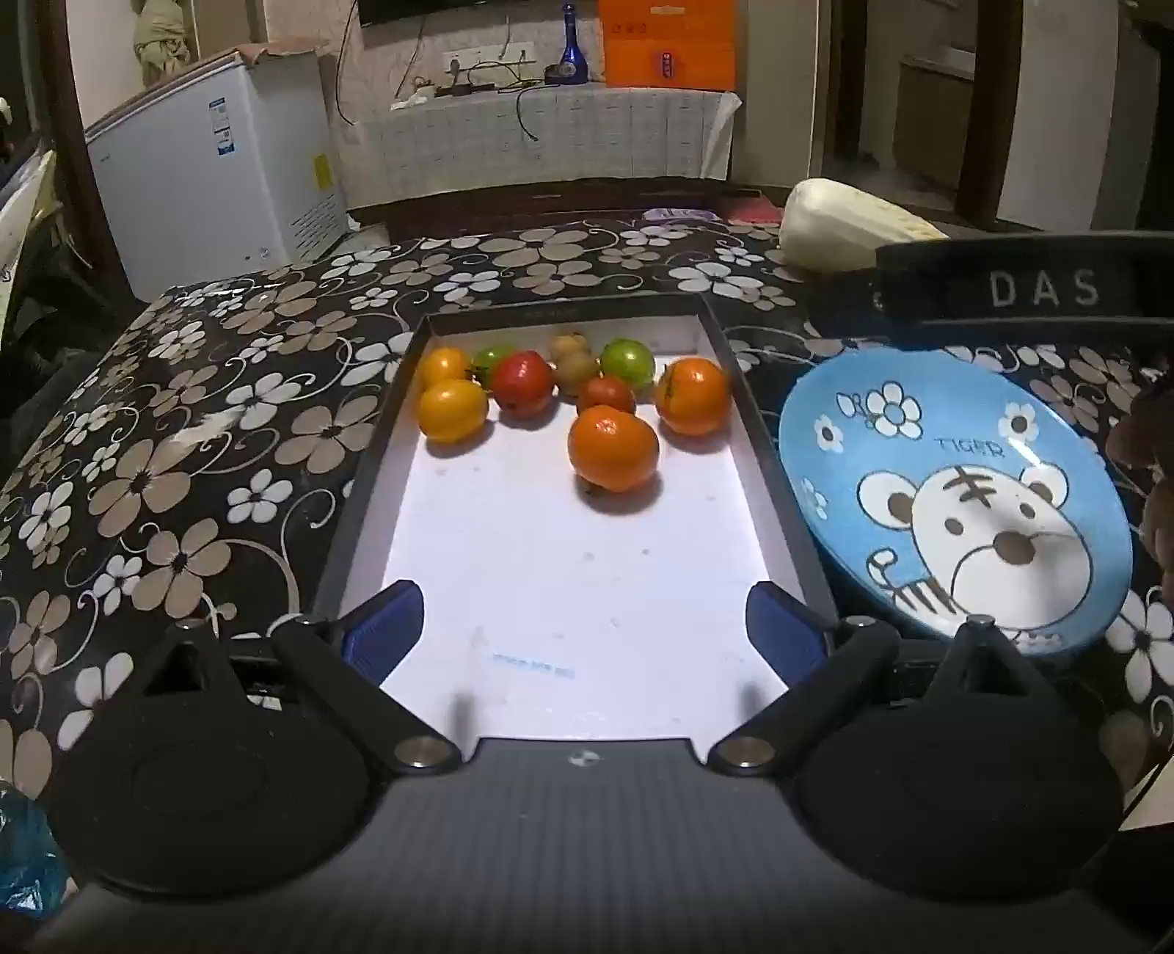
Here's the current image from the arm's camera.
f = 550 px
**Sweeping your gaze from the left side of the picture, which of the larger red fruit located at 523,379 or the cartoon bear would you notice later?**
the cartoon bear

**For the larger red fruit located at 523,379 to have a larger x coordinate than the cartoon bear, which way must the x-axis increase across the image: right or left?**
left

